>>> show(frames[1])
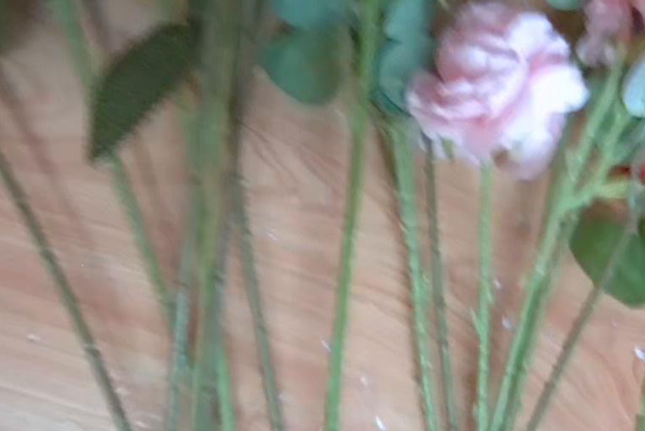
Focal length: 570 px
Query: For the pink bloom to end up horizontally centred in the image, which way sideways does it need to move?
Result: Left
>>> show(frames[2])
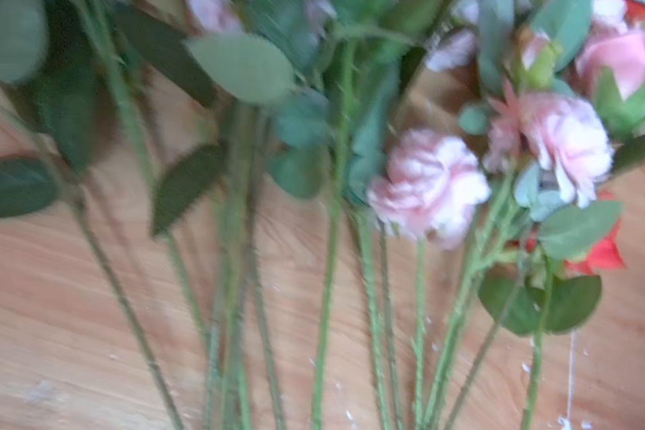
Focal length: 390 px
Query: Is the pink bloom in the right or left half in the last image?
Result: Right
